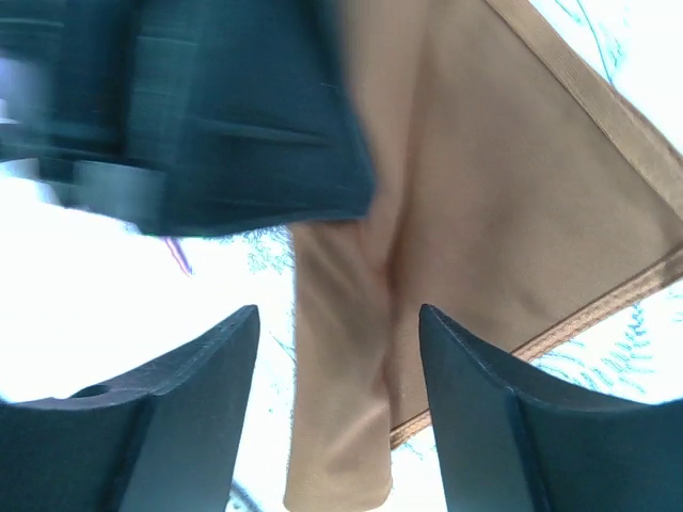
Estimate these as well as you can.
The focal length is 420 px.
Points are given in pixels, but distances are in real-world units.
Going straight from the spot at x=649, y=123 to the spot at x=510, y=386 covers 10.2 centimetres.
The range from the camera to the spot at x=510, y=386 is 7.7 centimetres.
From the camera's viewpoint, the closer of the spot at x=548, y=79 and the spot at x=617, y=363 is the spot at x=548, y=79.
distance from the spot at x=617, y=363 to the spot at x=548, y=79 is roughly 10.5 centimetres
The spot at x=108, y=374 has a depth from the camera of 27.0 centimetres.
The distance from the camera to the spot at x=649, y=123 is 12.6 centimetres.
The camera is separated from the spot at x=635, y=184 by 13.2 centimetres.
